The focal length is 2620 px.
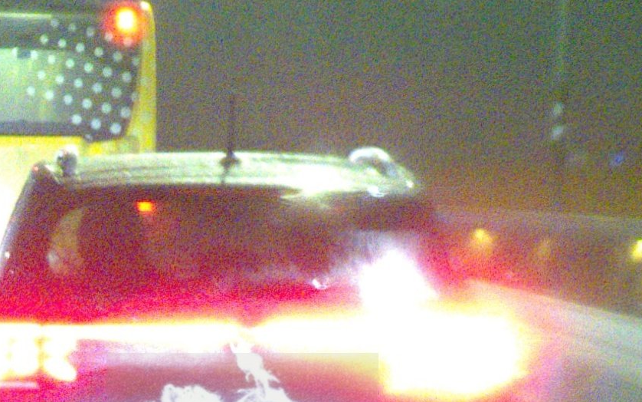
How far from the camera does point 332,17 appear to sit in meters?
6.90

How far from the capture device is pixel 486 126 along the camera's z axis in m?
6.79

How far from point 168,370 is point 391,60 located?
1.00 meters

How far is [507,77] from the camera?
6887mm

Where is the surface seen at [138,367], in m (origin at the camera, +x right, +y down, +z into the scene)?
(-0.47, 0.43, 6.77)

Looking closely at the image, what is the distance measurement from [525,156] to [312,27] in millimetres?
648

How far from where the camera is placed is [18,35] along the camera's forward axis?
2339 cm

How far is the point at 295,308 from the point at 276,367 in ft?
0.52

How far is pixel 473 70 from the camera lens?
6.93 m

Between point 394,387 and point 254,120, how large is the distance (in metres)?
0.80

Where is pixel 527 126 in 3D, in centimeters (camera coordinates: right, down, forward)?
(54, -19, 685)

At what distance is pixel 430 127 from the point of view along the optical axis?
6.99 m

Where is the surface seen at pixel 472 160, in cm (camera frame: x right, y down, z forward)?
(40, -11, 697)

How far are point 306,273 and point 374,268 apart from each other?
0.58 ft

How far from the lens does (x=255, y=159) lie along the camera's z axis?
6.93 metres

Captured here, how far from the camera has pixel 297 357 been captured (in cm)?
682

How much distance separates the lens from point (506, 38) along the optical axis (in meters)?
6.88

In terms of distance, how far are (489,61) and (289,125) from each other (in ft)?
1.87
